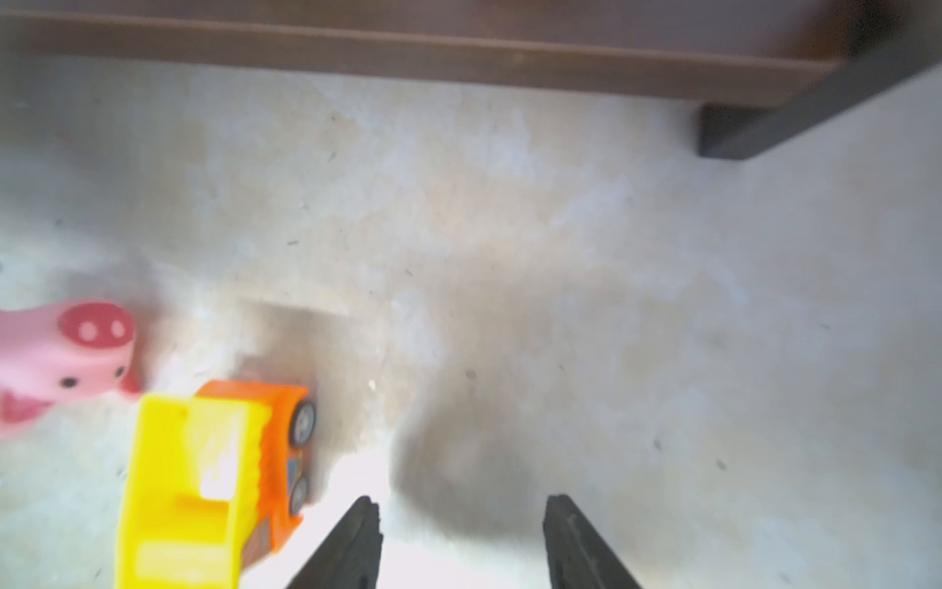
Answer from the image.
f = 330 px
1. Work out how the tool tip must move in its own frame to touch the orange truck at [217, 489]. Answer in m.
0.067 to the left, 0.013 up and 0.008 back
